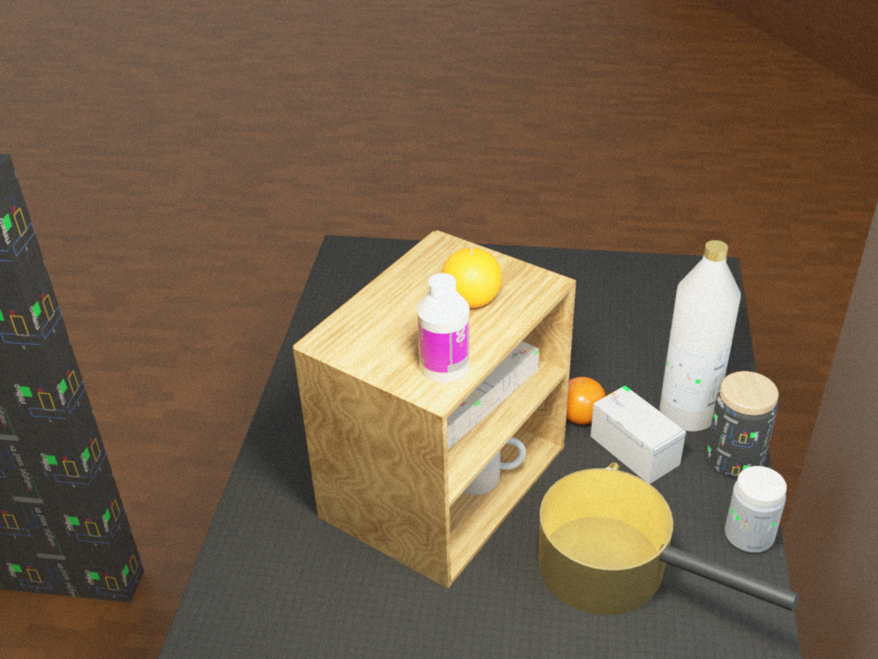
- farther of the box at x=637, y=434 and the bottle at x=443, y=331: box
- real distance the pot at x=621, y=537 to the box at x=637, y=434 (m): 0.15
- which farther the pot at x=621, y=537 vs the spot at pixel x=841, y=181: spot at pixel x=841, y=181
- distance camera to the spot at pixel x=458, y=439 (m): 1.35
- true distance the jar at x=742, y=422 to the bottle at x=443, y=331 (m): 0.51
